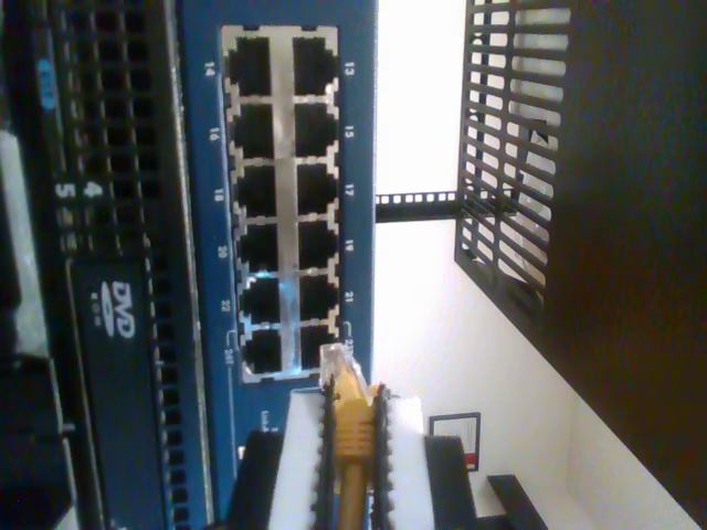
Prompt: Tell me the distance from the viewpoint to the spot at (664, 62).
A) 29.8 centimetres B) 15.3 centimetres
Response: A

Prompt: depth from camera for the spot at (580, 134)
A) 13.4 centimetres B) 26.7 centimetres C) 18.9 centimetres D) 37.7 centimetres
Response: D

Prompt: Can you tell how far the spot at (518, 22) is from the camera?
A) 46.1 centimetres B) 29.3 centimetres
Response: A

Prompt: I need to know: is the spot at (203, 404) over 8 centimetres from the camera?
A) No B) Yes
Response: B

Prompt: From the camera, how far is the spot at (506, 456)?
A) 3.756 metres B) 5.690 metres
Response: A

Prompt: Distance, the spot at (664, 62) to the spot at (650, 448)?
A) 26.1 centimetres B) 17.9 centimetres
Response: B

